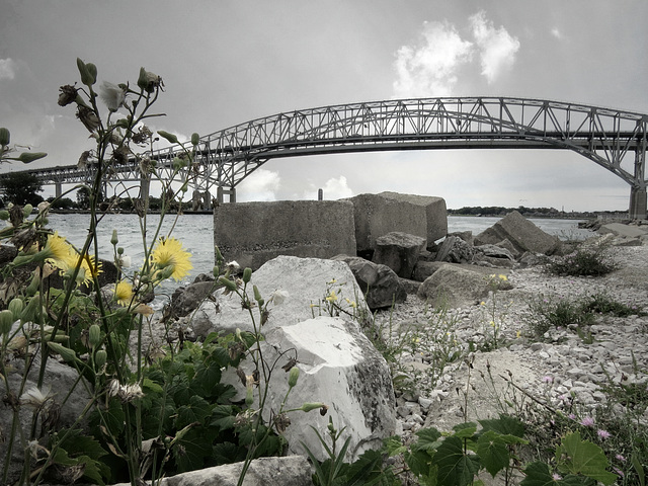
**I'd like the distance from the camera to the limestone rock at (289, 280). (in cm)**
216.0

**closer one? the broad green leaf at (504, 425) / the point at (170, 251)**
point at (170, 251)

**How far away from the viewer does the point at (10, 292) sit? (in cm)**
77.3

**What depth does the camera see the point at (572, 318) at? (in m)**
2.152

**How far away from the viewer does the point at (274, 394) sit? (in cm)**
121.7

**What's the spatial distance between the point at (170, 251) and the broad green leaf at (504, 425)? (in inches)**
28.3

